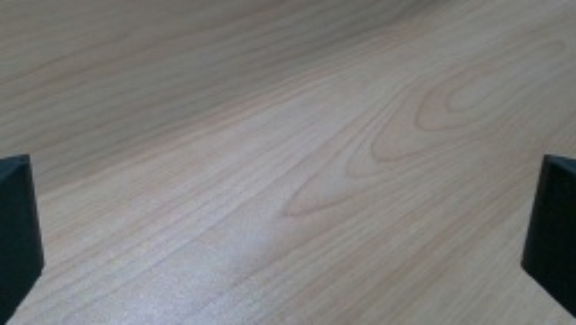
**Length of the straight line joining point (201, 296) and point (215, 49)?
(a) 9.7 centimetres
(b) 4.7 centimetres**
a

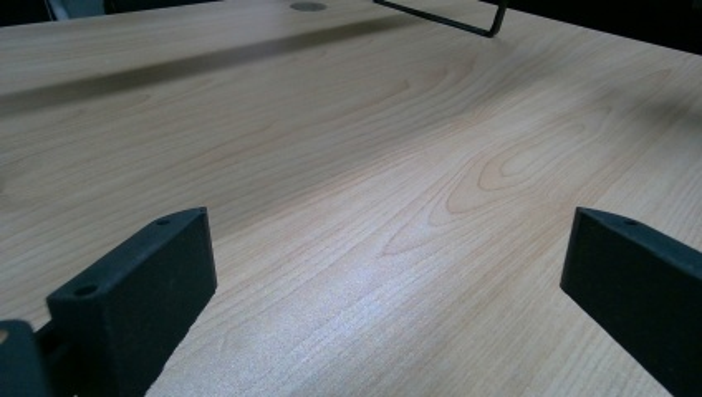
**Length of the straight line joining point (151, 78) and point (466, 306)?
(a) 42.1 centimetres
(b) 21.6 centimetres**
b

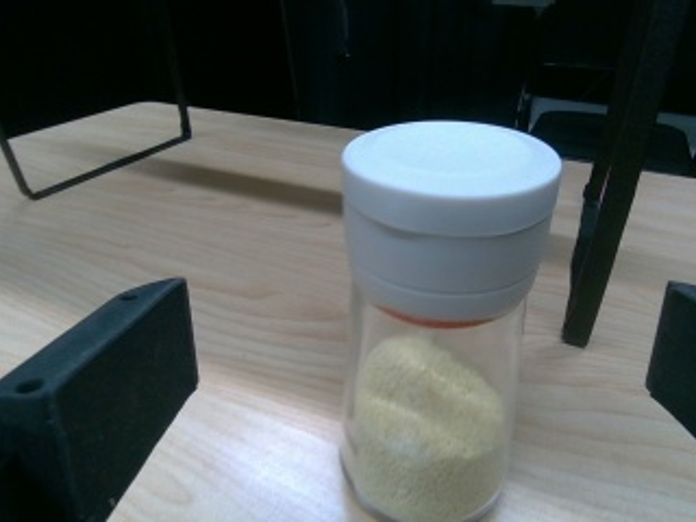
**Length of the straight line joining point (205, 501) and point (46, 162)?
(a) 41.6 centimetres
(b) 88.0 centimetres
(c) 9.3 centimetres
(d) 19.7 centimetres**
a

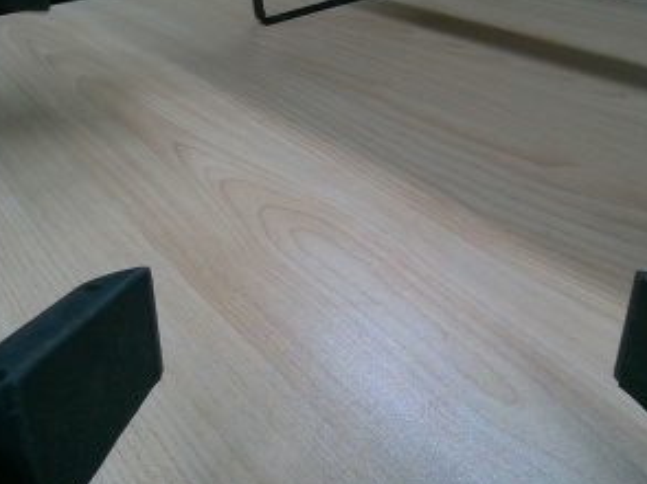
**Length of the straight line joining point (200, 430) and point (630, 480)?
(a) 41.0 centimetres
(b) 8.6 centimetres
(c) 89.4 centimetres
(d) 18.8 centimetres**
b

